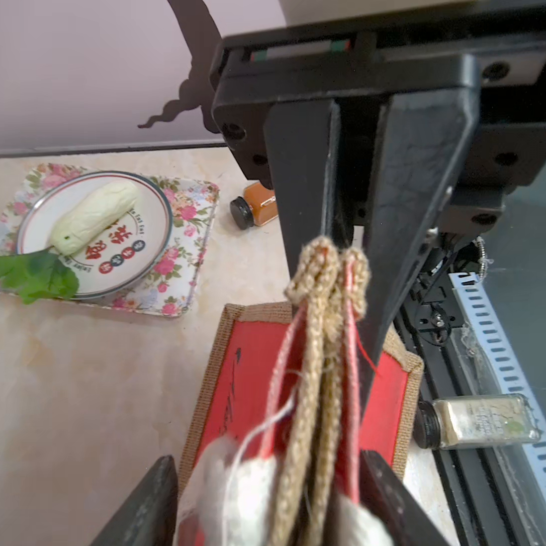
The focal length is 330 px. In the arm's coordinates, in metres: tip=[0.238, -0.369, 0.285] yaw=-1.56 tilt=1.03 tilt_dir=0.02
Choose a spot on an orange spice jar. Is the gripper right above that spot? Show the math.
Orange spice jar: at (254, 210)
Going straight down, the gripper lands at: (263, 474)
Error right in the picture ~ -0.017 m
Error up in the picture ~ 0.317 m
Picture right, in the arm's axes = (cos(yaw), sin(yaw)) = (cos(-1.56), sin(-1.56)) = (0.011, -1.000)
Picture up, in the arm's axes = (-sin(yaw), cos(yaw)) = (1.000, 0.011)
Move = error right * picture right + error up * picture up = -0.017 * (0.011, -1.000) + 0.317 * (1.000, 0.011) = (0.317, 0.020) m
Goal = tip + move = (0.238, -0.369) + (0.317, 0.020) = (0.555, -0.349) m
Length of the move = sqrt(0.317**2 + 0.020**2) = 0.318 m
Lined up (within 0.02 m)? 0.318 >= 0.02, so no
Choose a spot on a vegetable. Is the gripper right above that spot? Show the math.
Vegetable: at (111, 200)
Going straight down, the gripper lands at: (263, 474)
Error right in the picture ~ -0.205 m
Error up in the picture ~ 0.317 m
Picture right, in the arm's axes = (cos(yaw), sin(yaw)) = (cos(-1.56), sin(-1.56)) = (0.011, -1.000)
Picture up, in the arm's axes = (-sin(yaw), cos(yaw)) = (1.000, 0.011)
Move = error right * picture right + error up * picture up = -0.205 * (0.011, -1.000) + 0.317 * (1.000, 0.011) = (0.315, 0.208) m
Goal = tip + move = (0.238, -0.369) + (0.315, 0.208) = (0.553, -0.161) m
Length of the move = sqrt(0.315**2 + 0.208**2) = 0.377 m
Lined up (within 0.02 m)? 0.377 >= 0.02, so no
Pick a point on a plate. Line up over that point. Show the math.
Plate: at (118, 257)
Going straight down, the gripper lands at: (263, 474)
Error right in the picture ~ -0.198 m
Error up in the picture ~ 0.258 m
Picture right, in the arm's axes = (cos(yaw), sin(yaw)) = (cos(-1.56), sin(-1.56)) = (0.011, -1.000)
Picture up, in the arm's axes = (-sin(yaw), cos(yaw)) = (1.000, 0.011)
Move = error right * picture right + error up * picture up = -0.198 * (0.011, -1.000) + 0.258 * (1.000, 0.011) = (0.256, 0.201) m
Goal = tip + move = (0.238, -0.369) + (0.256, 0.201) = (0.494, -0.168) m
Length of the move = sqrt(0.256**2 + 0.201**2) = 0.325 m
Lined up before moving (within 0.02 m)? 0.325 >= 0.02, so no
